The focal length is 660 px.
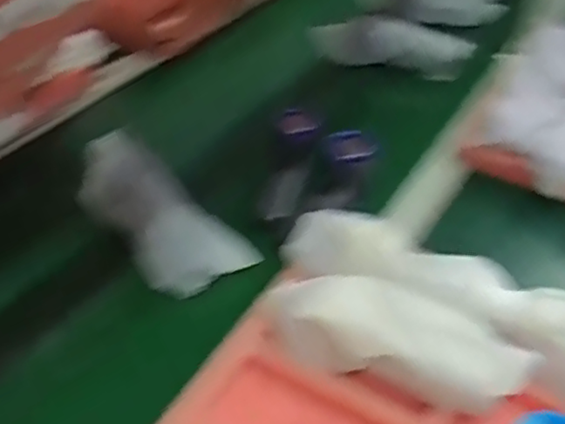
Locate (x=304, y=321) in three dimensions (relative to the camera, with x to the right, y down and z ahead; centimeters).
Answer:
(1.7, 8.6, 52.5)

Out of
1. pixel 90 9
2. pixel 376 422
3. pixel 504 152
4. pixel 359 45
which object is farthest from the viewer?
pixel 359 45

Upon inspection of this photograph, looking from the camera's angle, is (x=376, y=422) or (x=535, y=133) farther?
(x=535, y=133)

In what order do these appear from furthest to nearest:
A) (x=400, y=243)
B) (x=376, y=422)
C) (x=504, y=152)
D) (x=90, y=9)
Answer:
(x=90, y=9), (x=504, y=152), (x=400, y=243), (x=376, y=422)

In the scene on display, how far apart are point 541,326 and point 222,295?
38.0 centimetres

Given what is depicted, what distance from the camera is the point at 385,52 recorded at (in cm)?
93.3

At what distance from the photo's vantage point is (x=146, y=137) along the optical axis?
3.792 ft

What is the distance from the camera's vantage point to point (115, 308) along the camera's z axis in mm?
791

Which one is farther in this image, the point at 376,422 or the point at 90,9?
the point at 90,9

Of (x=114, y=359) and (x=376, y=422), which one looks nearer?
(x=376, y=422)

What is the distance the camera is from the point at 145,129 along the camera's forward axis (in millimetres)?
1150

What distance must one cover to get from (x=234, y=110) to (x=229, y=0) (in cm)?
19.0

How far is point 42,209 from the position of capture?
78.3 cm

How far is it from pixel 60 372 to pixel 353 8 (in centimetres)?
68.9

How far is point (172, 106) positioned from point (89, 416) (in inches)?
22.61

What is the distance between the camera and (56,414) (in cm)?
74.6

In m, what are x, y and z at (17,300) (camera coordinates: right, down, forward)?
(-0.307, 0.103, 0.763)

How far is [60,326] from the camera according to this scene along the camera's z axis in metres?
0.772

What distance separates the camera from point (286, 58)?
3.649 feet

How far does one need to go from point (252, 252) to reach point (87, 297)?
27.3 centimetres

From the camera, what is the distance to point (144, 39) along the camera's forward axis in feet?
2.904

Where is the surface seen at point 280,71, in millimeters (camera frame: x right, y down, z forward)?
(-4, -236, 1123)

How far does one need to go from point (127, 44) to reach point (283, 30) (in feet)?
1.020
